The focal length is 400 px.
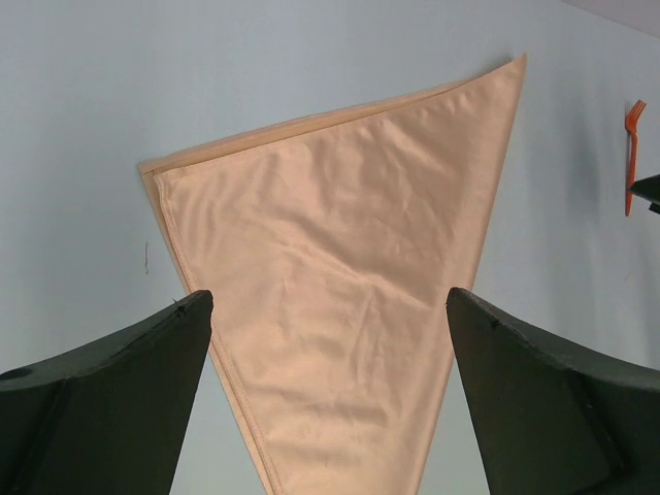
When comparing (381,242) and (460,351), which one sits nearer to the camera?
(460,351)

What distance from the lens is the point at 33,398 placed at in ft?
0.20

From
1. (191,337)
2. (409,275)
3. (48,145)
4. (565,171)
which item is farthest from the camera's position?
(565,171)

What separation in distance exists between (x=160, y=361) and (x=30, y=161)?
284 millimetres

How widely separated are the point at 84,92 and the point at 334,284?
264mm

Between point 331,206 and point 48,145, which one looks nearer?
point 48,145

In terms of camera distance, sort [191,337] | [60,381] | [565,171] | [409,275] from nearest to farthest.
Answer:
1. [60,381]
2. [191,337]
3. [409,275]
4. [565,171]

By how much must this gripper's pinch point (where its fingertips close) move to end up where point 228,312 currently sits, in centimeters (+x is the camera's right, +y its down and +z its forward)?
(-8.7, 3.5, 19.2)

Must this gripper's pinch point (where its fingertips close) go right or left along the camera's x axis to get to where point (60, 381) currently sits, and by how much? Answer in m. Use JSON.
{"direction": "left", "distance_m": 0.045}

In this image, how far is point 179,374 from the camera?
0.12 metres

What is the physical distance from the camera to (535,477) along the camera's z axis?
0.283ft

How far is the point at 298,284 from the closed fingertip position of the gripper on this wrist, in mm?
221

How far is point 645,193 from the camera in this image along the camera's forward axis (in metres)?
0.44

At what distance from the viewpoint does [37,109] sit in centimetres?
30.6

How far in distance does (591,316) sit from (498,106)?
29.3 cm

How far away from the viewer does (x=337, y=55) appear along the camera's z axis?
418mm

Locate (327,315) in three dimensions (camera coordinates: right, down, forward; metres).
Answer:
(-0.006, 0.060, 0.375)

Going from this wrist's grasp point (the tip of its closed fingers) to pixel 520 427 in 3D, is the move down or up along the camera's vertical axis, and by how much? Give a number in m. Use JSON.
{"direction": "down", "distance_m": 0.023}

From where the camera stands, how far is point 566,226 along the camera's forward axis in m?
0.52

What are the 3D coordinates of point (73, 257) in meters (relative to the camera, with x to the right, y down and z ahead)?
(-0.197, 0.005, 0.302)

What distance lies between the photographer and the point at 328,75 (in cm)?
41.0

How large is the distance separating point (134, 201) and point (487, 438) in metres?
0.31

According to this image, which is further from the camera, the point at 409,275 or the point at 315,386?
the point at 409,275

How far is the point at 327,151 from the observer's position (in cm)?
39.8

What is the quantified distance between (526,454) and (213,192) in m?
0.31

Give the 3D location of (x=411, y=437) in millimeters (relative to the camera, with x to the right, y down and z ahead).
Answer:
(77, 183, 392)

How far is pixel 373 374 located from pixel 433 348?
7.3 cm
